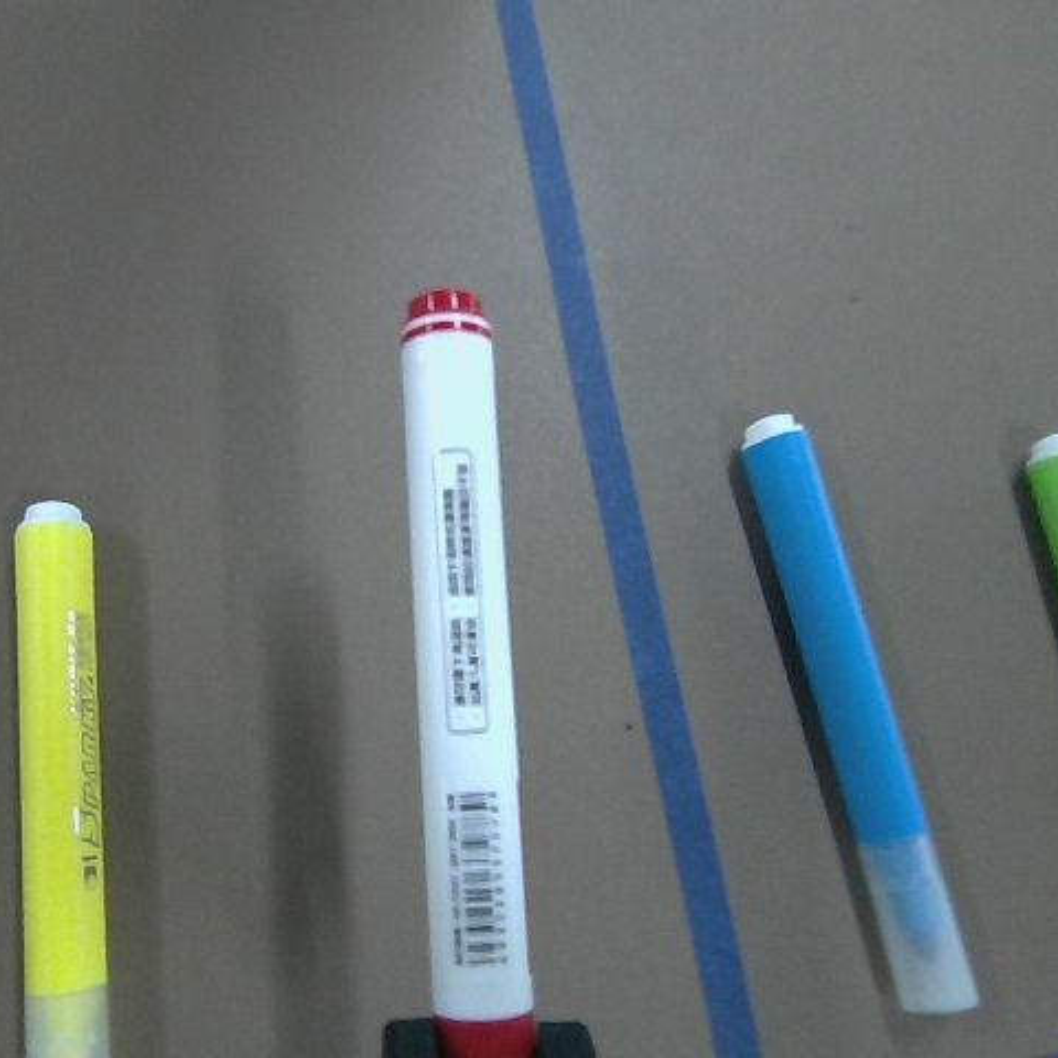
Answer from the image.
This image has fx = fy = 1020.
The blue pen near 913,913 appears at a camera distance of 21.7 centimeters.
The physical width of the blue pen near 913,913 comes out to 1.5 centimeters.
